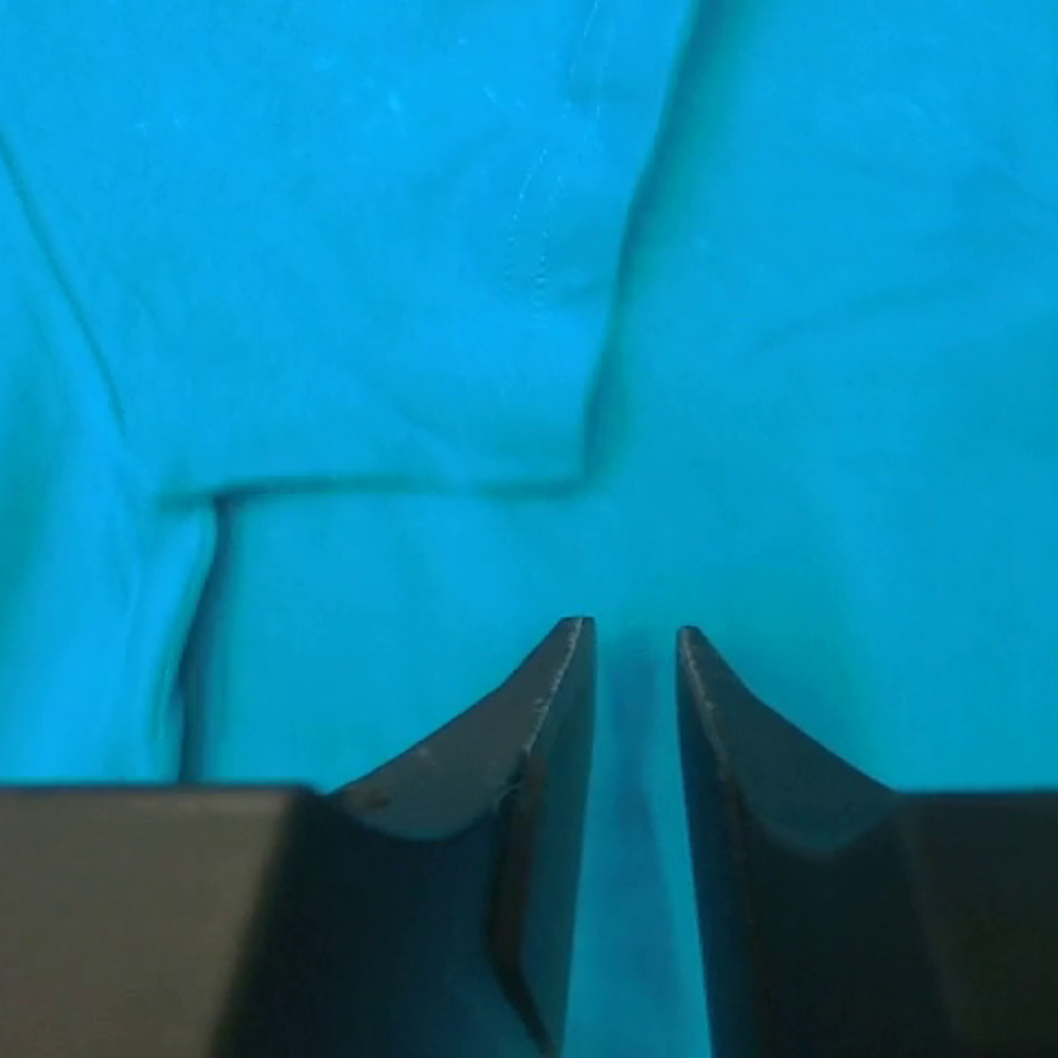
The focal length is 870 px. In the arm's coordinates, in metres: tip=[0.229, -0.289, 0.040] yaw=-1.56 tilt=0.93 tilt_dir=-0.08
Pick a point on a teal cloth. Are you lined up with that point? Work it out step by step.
Teal cloth: at (902, 347)
Going straight down, the gripper lands at: (617, 633)
Error right in the picture ~ 0.059 m
Error up in the picture ~ 0.059 m
Picture right, in the arm's axes = (cos(yaw), sin(yaw)) = (cos(-1.56), sin(-1.56)) = (0.011, -1.000)
Picture up, in the arm's axes = (-sin(yaw), cos(yaw)) = (1.000, 0.011)
Move = error right * picture right + error up * picture up = 0.059 * (0.011, -1.000) + 0.059 * (1.000, 0.011) = (0.060, -0.058) m
Goal = tip + move = (0.229, -0.289) + (0.060, -0.058) = (0.289, -0.347) m
Length of the move = sqrt(0.060**2 + (-0.058)**2) = 0.083 m
Lined up (within 0.02 m)? 0.083 >= 0.02, so no
